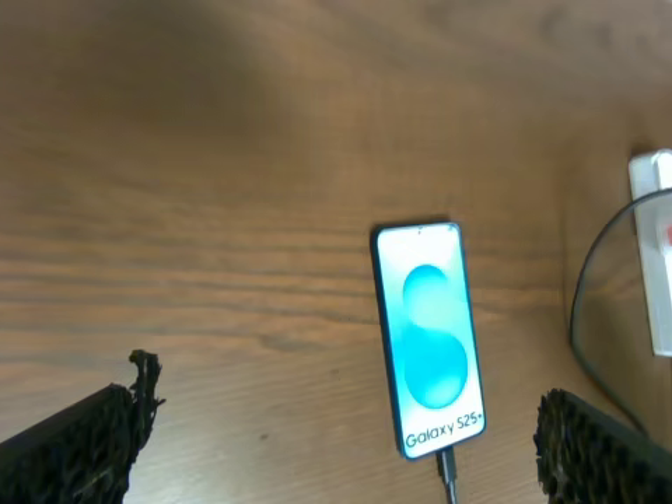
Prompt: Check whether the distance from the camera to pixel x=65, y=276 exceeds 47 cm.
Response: No

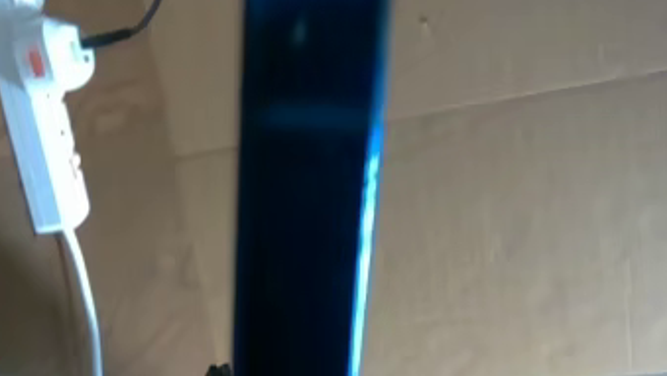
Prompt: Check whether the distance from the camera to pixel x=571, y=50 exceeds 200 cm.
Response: No

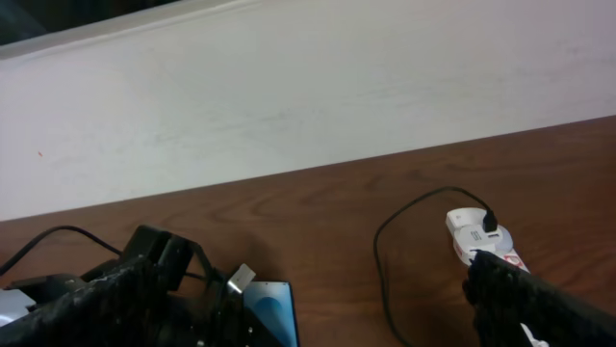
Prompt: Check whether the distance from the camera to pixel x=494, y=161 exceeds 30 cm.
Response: Yes

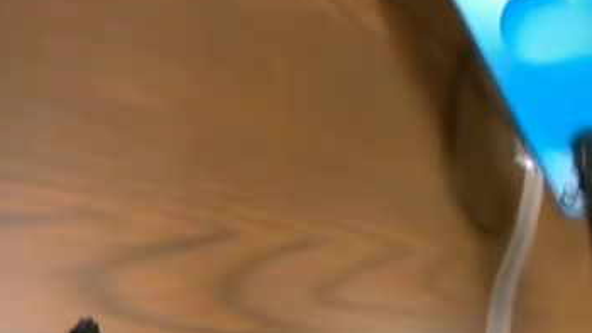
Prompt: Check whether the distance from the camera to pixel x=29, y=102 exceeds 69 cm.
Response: No

